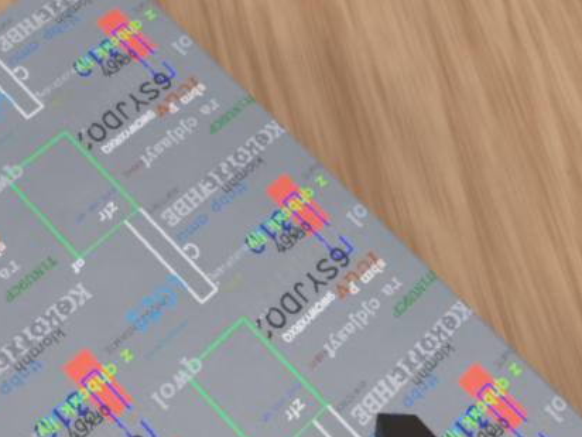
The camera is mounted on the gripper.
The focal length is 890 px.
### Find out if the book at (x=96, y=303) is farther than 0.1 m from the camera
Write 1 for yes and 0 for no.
1

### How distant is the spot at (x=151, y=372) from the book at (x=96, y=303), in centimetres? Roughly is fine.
2 cm.

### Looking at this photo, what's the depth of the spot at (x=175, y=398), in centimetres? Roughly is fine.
19 cm.

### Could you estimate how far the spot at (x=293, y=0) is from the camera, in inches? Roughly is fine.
10 in.

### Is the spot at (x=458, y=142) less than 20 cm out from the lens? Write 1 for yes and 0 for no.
0

